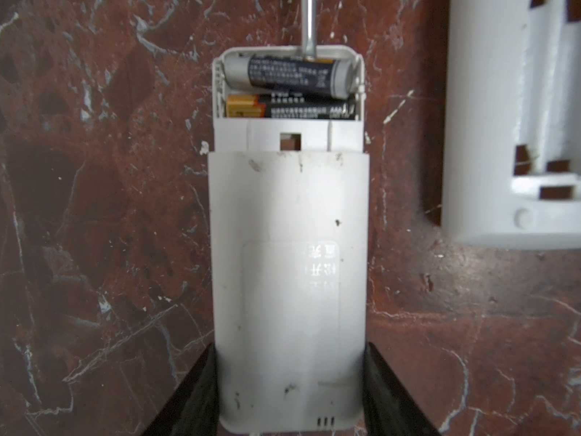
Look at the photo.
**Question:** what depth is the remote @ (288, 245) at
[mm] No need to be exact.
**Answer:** 78

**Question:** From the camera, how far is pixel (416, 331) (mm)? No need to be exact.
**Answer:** 107

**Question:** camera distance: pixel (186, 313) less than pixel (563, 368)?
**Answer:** No

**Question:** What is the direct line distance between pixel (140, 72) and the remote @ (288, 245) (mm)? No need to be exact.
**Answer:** 109

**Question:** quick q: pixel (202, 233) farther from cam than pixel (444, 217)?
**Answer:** Yes

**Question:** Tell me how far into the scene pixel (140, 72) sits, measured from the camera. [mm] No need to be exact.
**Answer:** 117

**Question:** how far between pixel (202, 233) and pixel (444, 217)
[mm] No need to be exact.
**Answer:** 108

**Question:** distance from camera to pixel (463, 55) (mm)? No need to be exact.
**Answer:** 72

